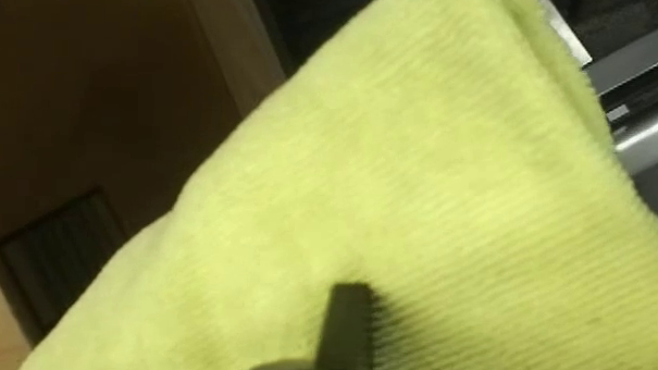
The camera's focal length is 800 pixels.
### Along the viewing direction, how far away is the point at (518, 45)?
From the look of it, the point at (518, 45) is 131 mm from the camera.

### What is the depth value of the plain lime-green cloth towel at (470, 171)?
Measured from the camera, the plain lime-green cloth towel at (470, 171) is 137 mm away.

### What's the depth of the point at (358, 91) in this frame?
Relative to the camera, the point at (358, 91) sits at a depth of 146 mm.

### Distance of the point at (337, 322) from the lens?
From where the picture was taken, the point at (337, 322) is about 140 mm away.

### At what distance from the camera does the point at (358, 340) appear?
The distance from the camera to the point at (358, 340) is 134 mm.

